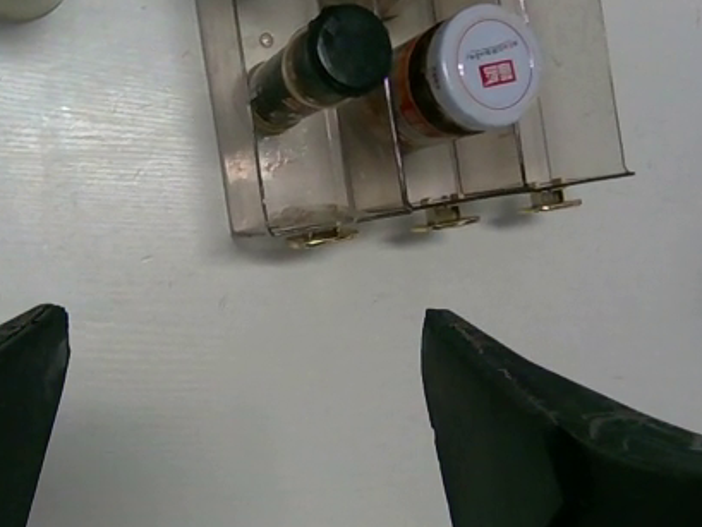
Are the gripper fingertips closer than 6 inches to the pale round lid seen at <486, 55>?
no
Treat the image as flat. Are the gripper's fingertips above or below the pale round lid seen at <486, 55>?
below
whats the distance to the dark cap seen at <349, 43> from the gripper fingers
7.1 inches
